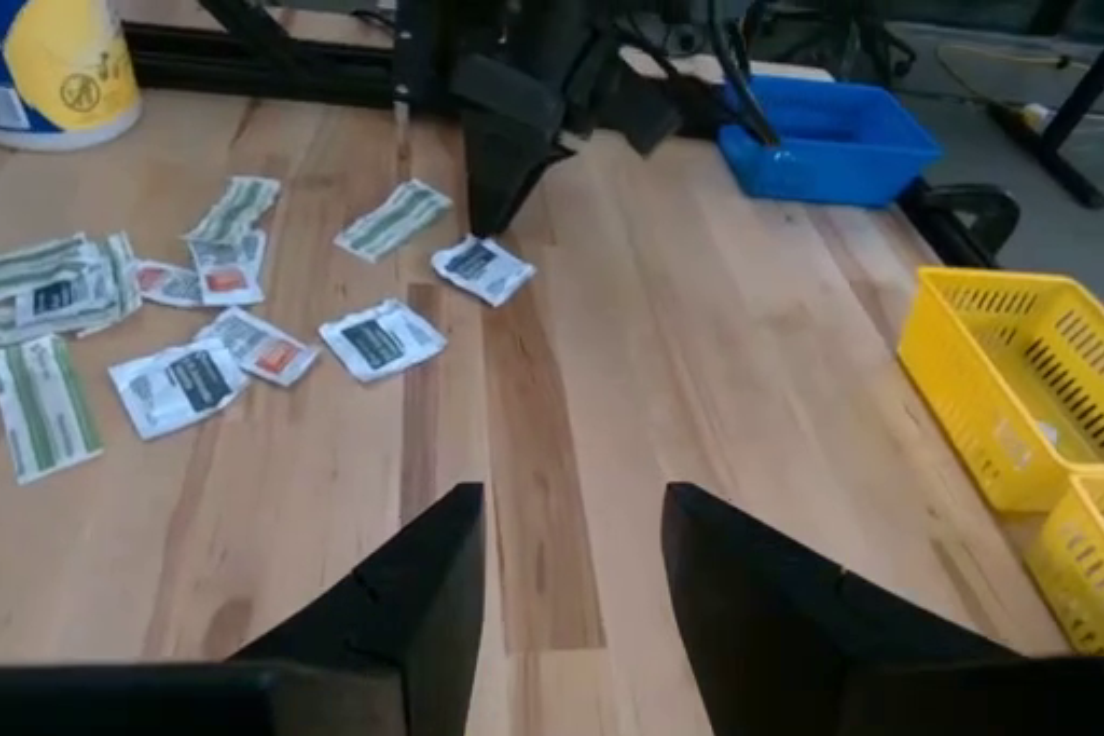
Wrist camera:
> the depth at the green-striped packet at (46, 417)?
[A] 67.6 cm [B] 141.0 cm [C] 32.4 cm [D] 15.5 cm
C
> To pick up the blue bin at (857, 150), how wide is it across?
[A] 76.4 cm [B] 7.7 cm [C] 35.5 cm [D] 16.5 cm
D
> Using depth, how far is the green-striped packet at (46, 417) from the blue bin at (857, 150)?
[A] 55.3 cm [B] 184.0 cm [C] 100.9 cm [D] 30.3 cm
A
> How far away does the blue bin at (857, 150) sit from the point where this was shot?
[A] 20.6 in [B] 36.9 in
A
